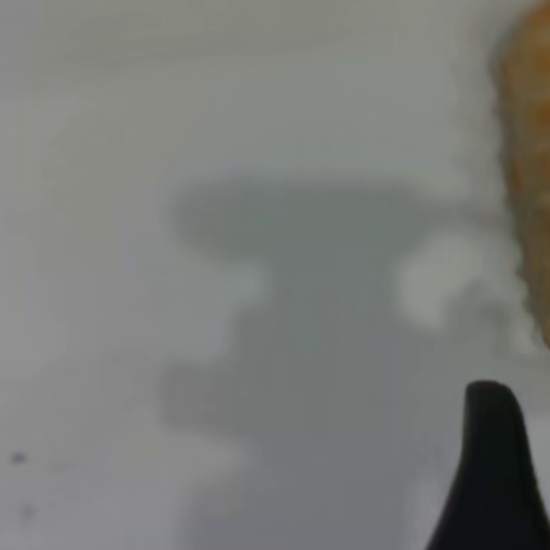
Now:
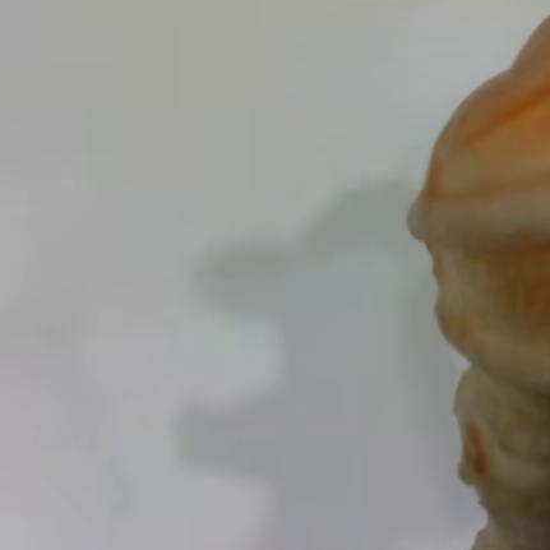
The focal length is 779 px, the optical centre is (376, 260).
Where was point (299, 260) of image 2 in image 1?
out of view
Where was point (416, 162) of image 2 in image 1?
out of view
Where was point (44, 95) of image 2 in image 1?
out of view
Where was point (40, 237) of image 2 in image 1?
out of view
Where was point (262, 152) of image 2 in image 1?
out of view
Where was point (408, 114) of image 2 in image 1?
out of view
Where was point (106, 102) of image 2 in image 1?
out of view
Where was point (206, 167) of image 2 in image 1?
out of view
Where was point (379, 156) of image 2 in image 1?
out of view
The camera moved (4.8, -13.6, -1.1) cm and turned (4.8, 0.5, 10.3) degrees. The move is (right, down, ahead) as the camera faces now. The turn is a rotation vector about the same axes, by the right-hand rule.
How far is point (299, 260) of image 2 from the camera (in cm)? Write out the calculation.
Match in image 1: out of view, so can't triangulate
Depth ≈ 34.4 cm
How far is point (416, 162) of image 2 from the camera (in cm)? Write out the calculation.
Match in image 1: out of view, so can't triangulate
Depth ≈ 35.3 cm
